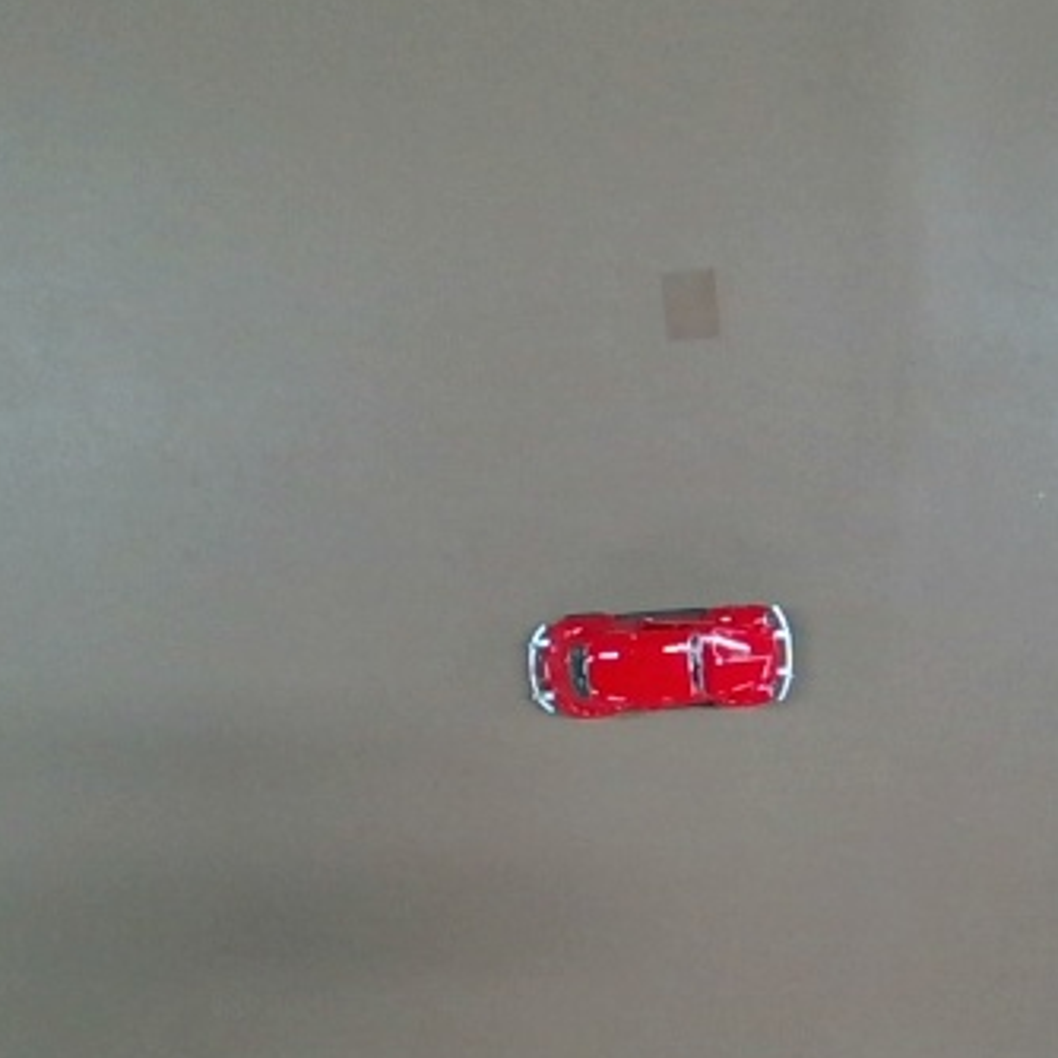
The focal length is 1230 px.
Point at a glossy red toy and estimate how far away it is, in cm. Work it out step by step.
Pixel: (714, 657)
Opposite edges: (529, 670), (788, 653)
Size in the image = √((788 - 529)² + (670 - 653)²) = 260 px
Real size ≈ 11.6 cm
Depth = focal length · real size / size in the image = 1230 · 11.6 / 260 = 54.9 cm
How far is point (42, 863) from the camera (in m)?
0.577
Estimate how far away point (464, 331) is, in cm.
53.7
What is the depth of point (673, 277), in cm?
53.4
